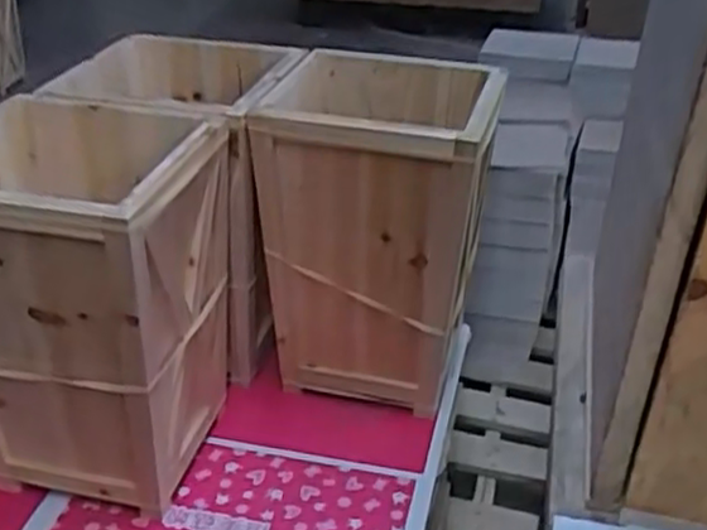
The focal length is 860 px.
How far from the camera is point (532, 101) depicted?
1.694m

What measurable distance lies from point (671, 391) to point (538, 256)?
1.107 meters

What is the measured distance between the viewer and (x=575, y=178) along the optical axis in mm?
1694

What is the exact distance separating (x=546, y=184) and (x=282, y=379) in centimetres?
69.8

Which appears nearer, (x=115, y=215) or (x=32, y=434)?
(x=115, y=215)

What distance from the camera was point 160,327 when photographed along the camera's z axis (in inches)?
32.05

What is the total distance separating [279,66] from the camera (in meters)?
1.053

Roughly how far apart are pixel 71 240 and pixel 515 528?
87.2cm

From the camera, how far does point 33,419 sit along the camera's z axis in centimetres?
88.3

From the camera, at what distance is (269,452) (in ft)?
3.336

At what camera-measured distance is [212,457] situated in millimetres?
1006

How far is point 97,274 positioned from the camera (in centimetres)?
74.8

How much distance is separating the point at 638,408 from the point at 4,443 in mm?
681

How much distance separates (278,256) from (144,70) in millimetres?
376

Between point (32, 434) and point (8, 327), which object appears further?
point (32, 434)

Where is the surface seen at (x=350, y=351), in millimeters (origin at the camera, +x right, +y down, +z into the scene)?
(-4, 107, 1056)

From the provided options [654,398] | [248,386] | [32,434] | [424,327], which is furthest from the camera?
[248,386]

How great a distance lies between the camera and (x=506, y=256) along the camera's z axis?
5.255 ft

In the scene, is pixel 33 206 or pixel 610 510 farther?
pixel 33 206

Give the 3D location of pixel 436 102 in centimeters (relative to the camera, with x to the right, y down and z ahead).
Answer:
(10.5, -20.6, 112.3)

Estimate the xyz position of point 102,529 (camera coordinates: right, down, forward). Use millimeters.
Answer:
(-271, 286, 909)

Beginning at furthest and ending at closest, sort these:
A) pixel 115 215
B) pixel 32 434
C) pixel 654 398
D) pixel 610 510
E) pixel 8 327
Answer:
pixel 32 434
pixel 8 327
pixel 115 215
pixel 610 510
pixel 654 398

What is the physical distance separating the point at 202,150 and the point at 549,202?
2.796ft
